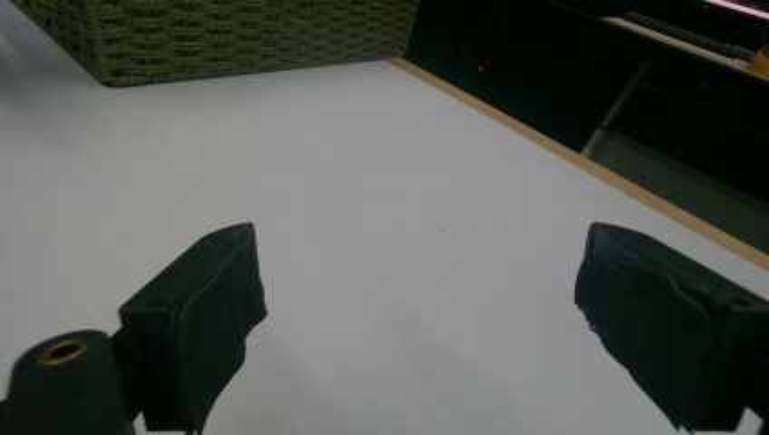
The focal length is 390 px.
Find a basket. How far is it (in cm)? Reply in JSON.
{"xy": [225, 35], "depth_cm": 34.1}
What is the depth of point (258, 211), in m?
0.233
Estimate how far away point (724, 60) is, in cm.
93.9
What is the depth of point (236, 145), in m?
0.279
